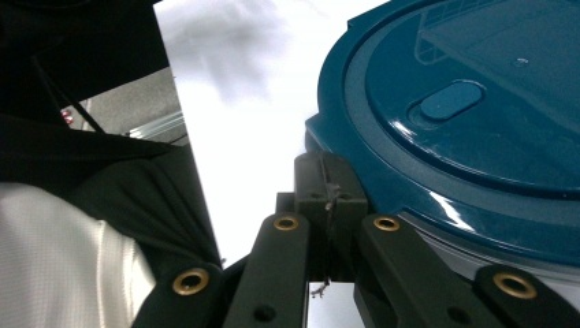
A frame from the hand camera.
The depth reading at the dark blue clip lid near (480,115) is 4 inches.
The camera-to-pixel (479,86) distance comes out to 4 inches.
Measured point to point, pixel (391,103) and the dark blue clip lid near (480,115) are 1 inch apart.
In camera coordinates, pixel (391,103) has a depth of 4 inches.
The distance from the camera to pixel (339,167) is 4 inches.
